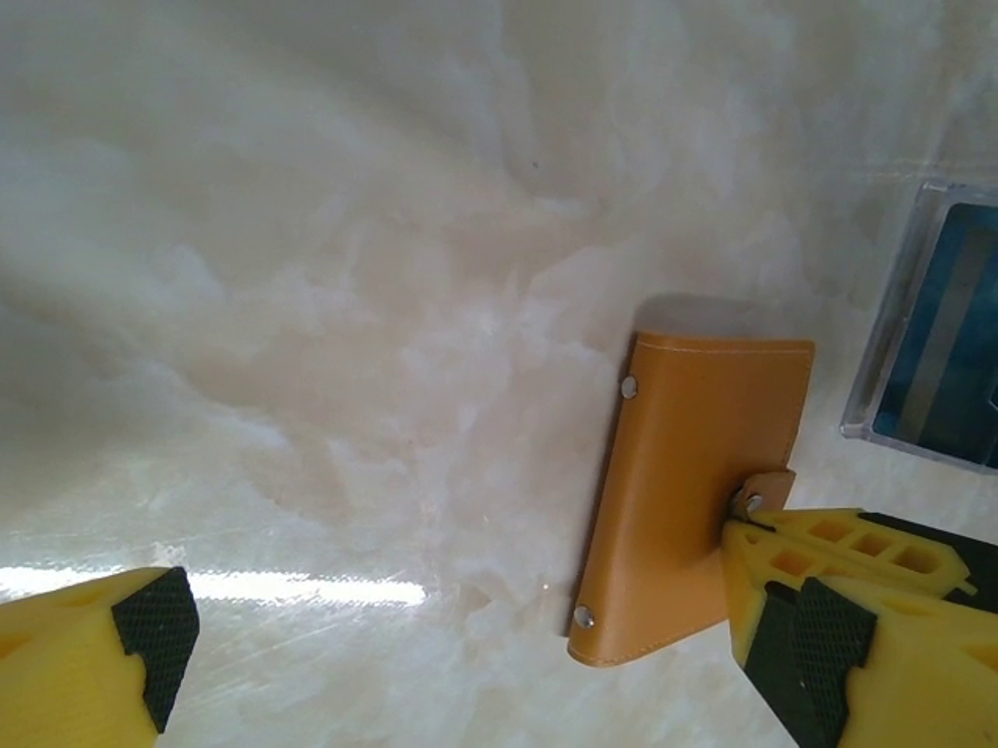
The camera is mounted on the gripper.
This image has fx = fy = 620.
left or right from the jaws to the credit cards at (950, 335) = Right
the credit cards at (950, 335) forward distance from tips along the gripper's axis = 14.8 cm
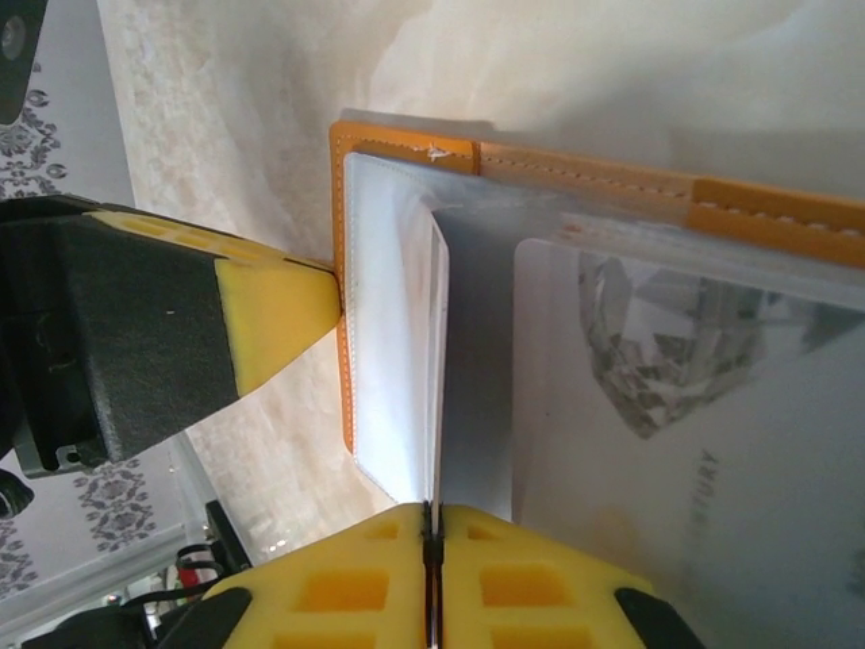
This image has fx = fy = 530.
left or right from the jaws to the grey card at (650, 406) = Right
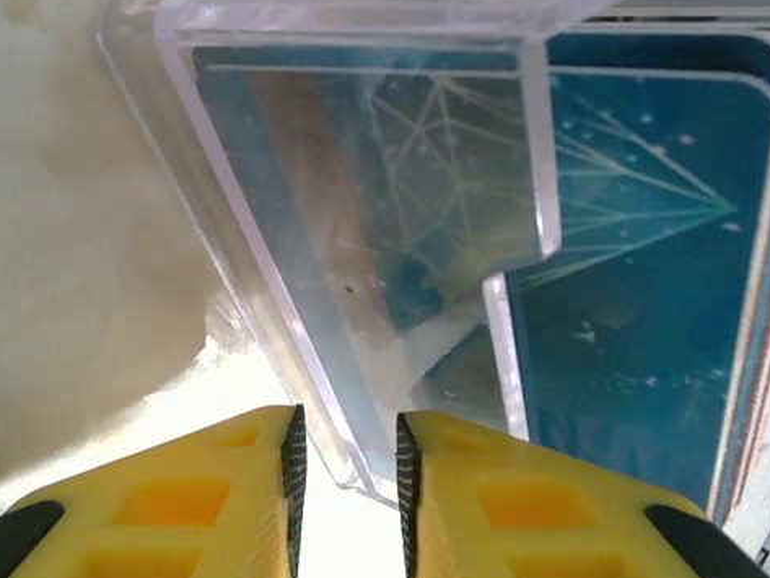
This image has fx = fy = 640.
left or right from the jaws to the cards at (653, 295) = Right
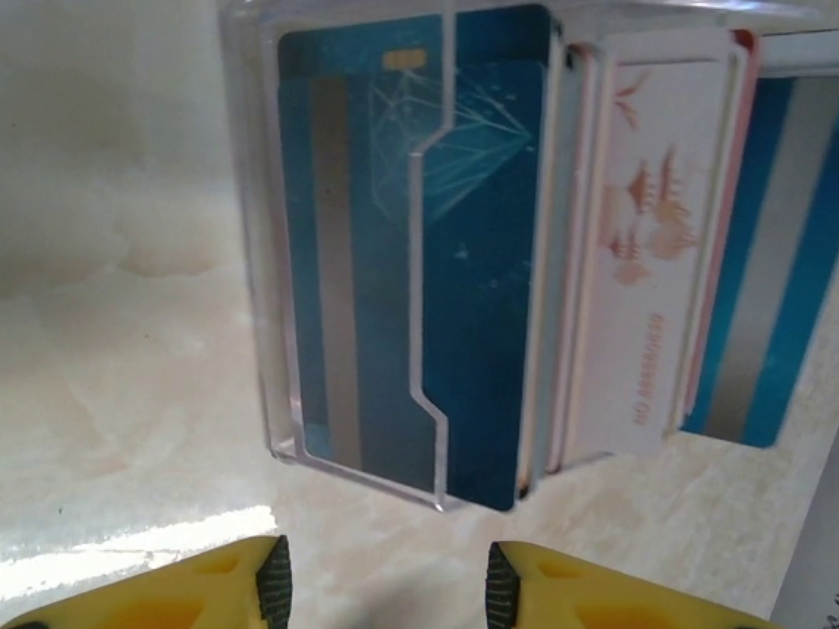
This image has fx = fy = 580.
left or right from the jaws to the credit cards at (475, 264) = Right
